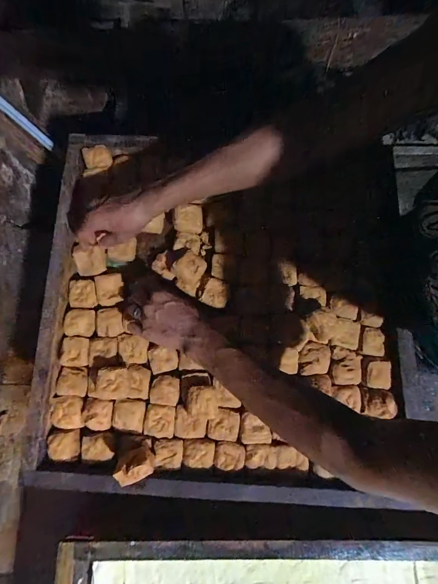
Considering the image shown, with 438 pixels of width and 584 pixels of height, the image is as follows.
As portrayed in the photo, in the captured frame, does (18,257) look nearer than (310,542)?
No

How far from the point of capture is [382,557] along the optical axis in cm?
42.8

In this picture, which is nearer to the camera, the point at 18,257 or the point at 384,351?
the point at 384,351

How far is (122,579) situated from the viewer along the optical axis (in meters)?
0.44

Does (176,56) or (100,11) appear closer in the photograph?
(176,56)

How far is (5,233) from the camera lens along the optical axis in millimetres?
801

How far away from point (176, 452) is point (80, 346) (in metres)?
0.23

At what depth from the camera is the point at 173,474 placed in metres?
0.47

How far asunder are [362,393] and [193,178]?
0.43 metres

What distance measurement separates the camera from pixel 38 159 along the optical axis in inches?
35.00

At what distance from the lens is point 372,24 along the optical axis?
0.64 metres

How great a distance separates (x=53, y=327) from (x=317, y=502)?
0.48 metres

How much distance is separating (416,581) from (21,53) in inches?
49.29

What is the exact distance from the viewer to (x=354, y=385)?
0.50 metres

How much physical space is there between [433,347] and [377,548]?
0.993 ft

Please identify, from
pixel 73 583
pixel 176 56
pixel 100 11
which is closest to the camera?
pixel 73 583

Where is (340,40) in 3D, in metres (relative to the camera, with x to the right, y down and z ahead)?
(0.259, -0.535, 0.661)

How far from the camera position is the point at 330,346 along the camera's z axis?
0.52 meters

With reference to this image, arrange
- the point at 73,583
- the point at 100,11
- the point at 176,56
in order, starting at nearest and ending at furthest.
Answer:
the point at 73,583 < the point at 176,56 < the point at 100,11

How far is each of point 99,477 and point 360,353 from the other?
446 millimetres

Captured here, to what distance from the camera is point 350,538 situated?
0.43 meters

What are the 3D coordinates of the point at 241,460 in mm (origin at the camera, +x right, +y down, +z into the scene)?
(35, 258, 475)

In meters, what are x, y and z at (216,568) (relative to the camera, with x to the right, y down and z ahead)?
(-0.004, 0.399, 0.449)
